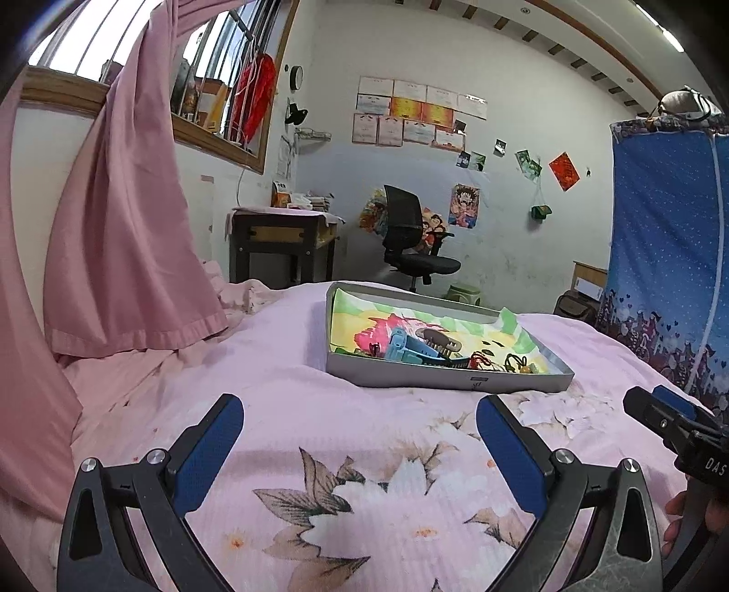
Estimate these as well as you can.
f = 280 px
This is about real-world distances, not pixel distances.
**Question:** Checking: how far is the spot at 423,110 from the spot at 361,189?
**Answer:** They're about 913 mm apart.

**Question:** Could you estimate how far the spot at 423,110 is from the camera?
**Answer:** It's roughly 1849 mm from the lens.

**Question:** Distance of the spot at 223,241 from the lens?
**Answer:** Around 1019 mm.

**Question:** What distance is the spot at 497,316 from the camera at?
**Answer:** Approximately 530 mm.

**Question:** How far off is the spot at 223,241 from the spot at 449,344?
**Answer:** approx 1018 mm

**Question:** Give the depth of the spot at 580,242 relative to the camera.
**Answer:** Around 2143 mm.

